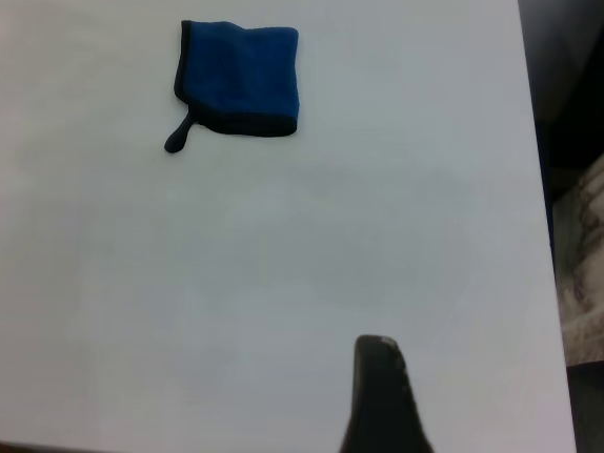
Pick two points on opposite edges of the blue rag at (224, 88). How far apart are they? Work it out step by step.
Real size ~ 11.2 cm
Opposite edges: (173, 87), (296, 90)
Size in the image = sqrt((296 - 173)**2 + (90 - 87)**2) = 123 px
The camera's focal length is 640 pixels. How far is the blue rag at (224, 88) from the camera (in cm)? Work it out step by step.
Depth = focal length * real size / size in the image = 640 * 11.2 / 123 = 58.3 cm
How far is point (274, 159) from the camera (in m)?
0.554
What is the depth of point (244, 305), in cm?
49.2
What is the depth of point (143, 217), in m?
0.528
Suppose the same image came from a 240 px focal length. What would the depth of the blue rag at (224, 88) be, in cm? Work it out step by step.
Depth = focal length * real size / size in the image = 240 * 11.2 / 123 = 21.9 cm
